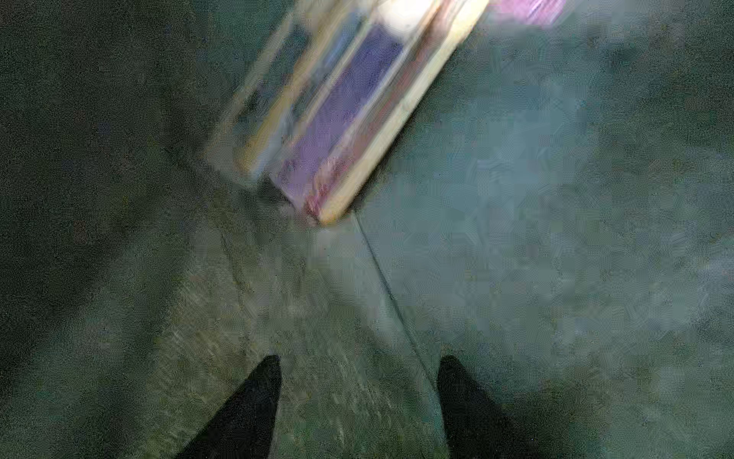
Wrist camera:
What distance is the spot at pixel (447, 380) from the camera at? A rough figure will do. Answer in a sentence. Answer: Looking through the camera, the spot at pixel (447, 380) is about 0.09 m away.
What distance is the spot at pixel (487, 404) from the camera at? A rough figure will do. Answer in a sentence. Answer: Looking through the camera, the spot at pixel (487, 404) is about 0.07 m away.
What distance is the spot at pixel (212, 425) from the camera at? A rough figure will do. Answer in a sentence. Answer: Looking through the camera, the spot at pixel (212, 425) is about 0.06 m away.
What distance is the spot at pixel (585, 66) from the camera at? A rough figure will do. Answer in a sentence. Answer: Looking through the camera, the spot at pixel (585, 66) is about 0.11 m away.
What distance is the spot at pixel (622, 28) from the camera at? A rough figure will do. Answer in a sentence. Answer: Looking through the camera, the spot at pixel (622, 28) is about 0.10 m away.
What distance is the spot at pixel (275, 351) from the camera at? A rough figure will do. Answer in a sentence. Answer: Looking through the camera, the spot at pixel (275, 351) is about 0.15 m away.
